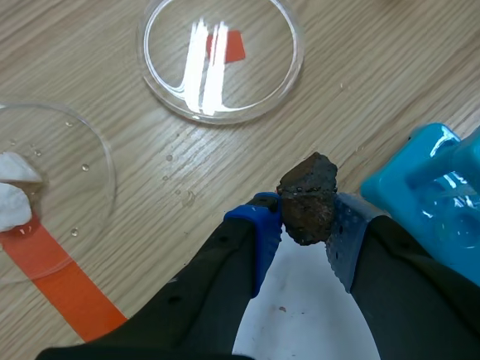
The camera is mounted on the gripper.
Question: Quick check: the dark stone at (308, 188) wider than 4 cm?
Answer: No.

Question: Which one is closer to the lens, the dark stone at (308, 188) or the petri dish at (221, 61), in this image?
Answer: The dark stone is nearer the lens.

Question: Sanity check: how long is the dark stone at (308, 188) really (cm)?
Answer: Somewhere around 3 cm.

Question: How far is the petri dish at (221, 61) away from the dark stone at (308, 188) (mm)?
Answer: Roughly 108 mm in a straight line.

